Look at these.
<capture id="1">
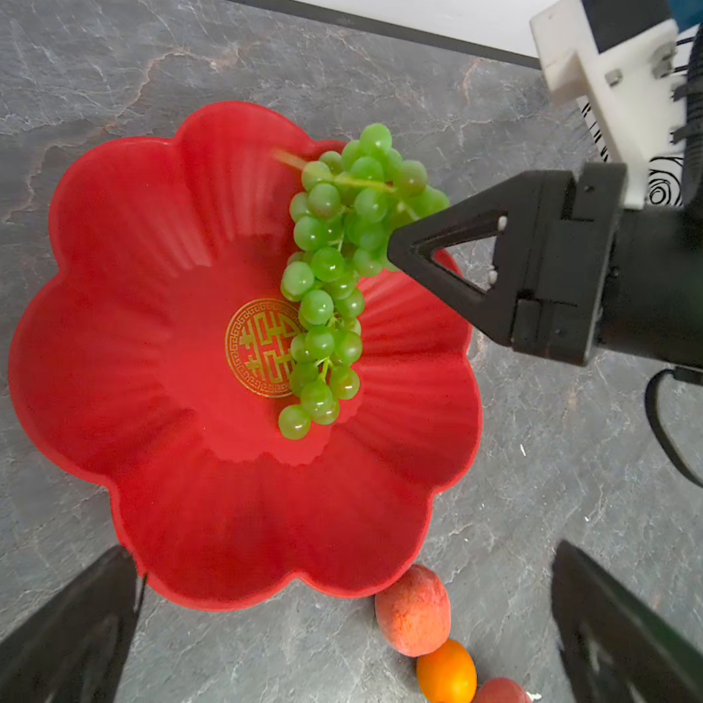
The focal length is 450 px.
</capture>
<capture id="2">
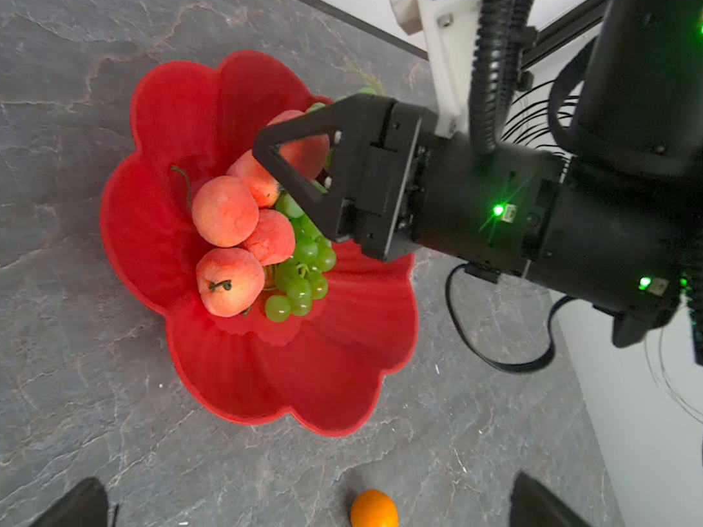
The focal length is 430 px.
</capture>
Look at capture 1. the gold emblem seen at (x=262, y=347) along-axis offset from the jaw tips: 0.173m
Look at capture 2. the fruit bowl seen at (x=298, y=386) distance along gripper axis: 0.155m
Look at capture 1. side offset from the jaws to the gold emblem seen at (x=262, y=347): Left 0.051m
